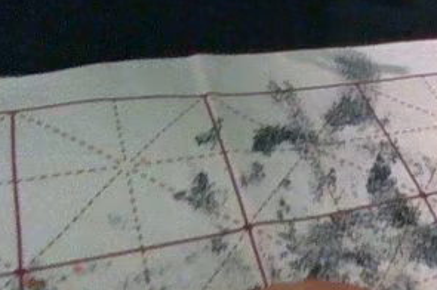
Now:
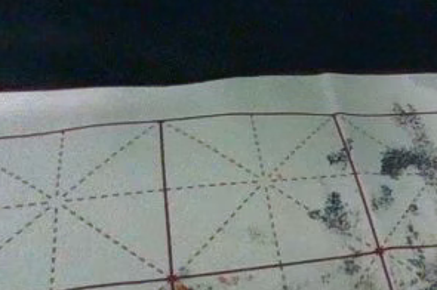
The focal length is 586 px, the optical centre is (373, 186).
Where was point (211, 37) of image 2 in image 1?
[72, 24]
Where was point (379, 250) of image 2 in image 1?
[248, 227]
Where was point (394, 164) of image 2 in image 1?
[267, 141]
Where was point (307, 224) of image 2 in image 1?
[172, 206]
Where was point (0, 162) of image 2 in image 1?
out of view
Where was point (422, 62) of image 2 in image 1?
[300, 39]
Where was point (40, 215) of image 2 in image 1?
out of view
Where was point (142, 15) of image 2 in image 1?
out of view
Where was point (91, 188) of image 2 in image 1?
out of view
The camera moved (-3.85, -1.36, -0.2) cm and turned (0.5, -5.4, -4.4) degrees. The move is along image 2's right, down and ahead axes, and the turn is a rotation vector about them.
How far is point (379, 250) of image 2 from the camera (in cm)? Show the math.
In image 1: (248, 227)
Lens distortion: small
Without the rotation = (248, 227) rotated by (-0.5, 5.4, 4.4) degrees = (302, 224)
Disparity in x = 302 - 379 = -77 px
Pixels from centre = 302 - 373 = -71 px
Depth = (focal length × move right - pixels from centre × move ahead) / disparity = (586 × (-3.85) - (-71) × (-0.2)) / (-77) = (-2256.1 - 14.2) / (-77) = -2270.3 / (-77) = 29.5 cm
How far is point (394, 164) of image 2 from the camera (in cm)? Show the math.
In image 1: (267, 141)
Lens distortion: small
Without the rotation = (267, 141) rotated by (-0.5, 5.4, 4.4) degrees = (327, 141)
Disparity in x = 327 - 394 = -67 px
Pixels from centre = 327 - 373 = -46 px
Depth = (focal length × move right - pixels from centre × move ahead) / disparity = (586 × (-3.85) - (-46) × (-0.2)) / (-67) = (-2256.1 - 9.2) / (-67) = -2265.3 / (-67) = 33.8 cm
